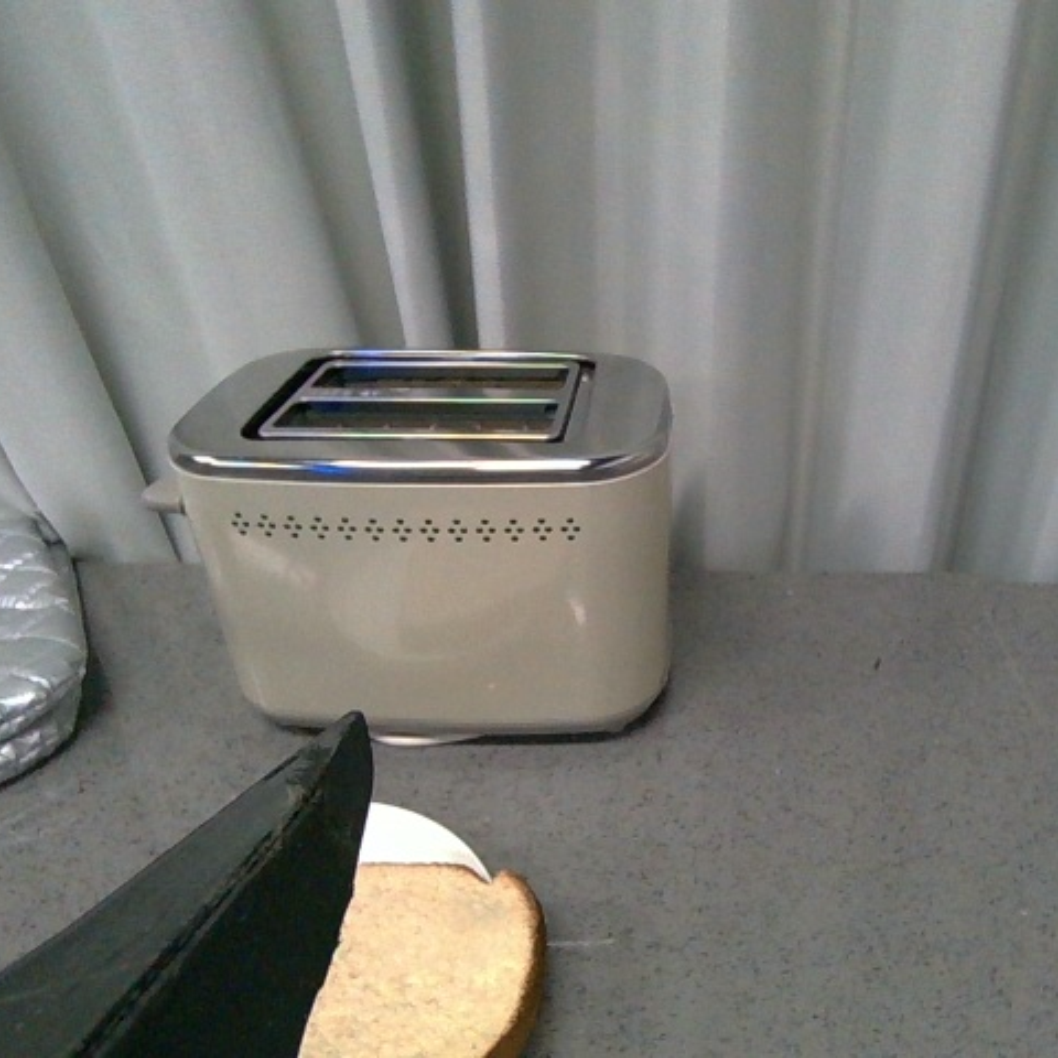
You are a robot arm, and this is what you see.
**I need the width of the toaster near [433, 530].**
~23.4 cm

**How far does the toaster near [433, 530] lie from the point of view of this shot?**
~41.4 cm

